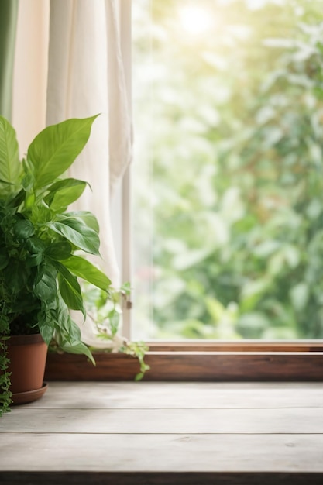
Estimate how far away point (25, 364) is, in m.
1.083
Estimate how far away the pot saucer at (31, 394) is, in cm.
109.6
